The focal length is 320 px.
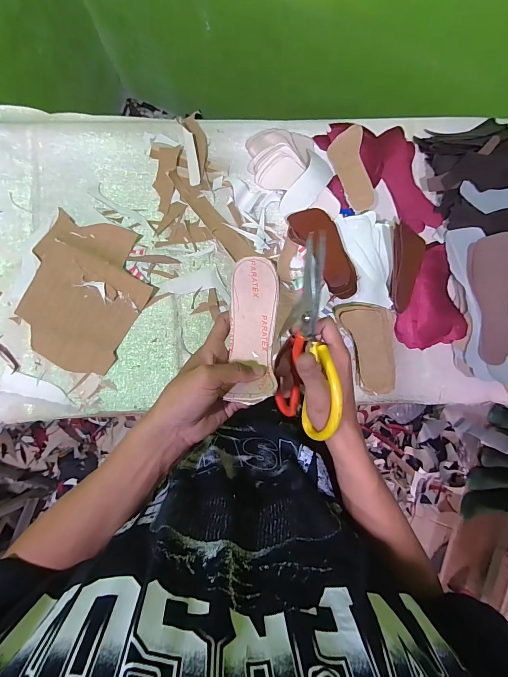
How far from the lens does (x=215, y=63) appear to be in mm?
1083

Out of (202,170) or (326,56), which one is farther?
(326,56)

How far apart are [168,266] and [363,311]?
40.2cm

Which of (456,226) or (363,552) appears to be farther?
(456,226)

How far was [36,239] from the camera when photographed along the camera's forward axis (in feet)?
2.17

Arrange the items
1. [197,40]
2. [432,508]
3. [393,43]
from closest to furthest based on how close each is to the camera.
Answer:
[393,43] → [197,40] → [432,508]

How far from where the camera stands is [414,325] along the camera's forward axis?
26.38 inches

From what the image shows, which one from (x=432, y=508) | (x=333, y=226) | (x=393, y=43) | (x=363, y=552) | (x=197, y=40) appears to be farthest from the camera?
(x=432, y=508)

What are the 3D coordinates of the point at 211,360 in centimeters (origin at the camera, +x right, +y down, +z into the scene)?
(-4.2, 2.2, 32.3)

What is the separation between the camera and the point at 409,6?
2.654ft

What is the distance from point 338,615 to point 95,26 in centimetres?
167.0

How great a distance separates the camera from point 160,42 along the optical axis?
1109 millimetres

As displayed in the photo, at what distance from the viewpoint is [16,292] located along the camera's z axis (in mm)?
655

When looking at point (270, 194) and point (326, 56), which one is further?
point (326, 56)

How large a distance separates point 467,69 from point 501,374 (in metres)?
0.82

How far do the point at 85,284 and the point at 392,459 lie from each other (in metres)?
1.39

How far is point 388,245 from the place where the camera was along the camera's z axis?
64.6 cm

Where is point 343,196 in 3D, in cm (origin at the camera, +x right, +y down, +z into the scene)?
(18.5, -29.2, 66.4)

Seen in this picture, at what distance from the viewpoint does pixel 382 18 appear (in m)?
0.84

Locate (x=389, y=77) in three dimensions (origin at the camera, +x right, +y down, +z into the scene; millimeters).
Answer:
(400, -772, 953)

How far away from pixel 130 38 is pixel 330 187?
1073mm

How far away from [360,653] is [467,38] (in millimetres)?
1232

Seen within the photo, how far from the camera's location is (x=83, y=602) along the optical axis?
0.698ft
